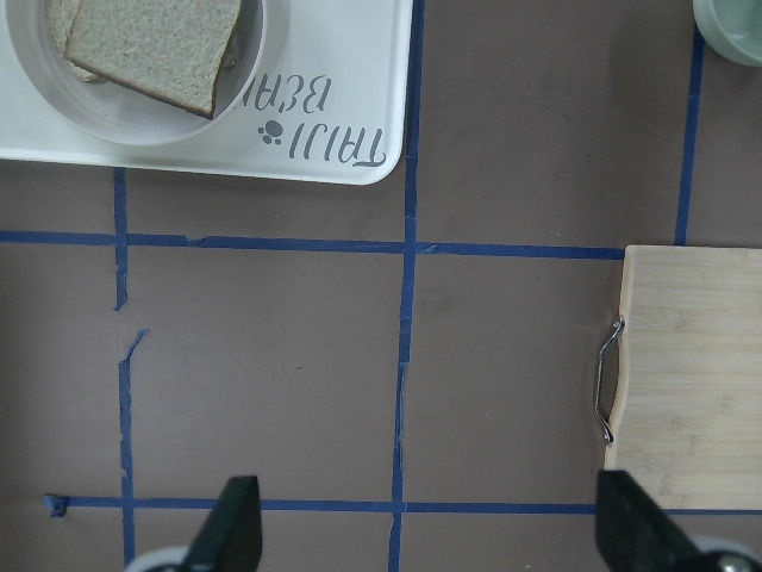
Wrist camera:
### The bread @ column 162, row 48 — how much sideways and how much up or down to line up? Tell me briefly.
Needs 176 millimeters left and 204 millimeters up to point at the bread @ column 162, row 48.

### By how much should the gripper move forward to bring its tips level with the bread @ column 162, row 48? Tell me briefly.
About 271 millimeters, forward only.

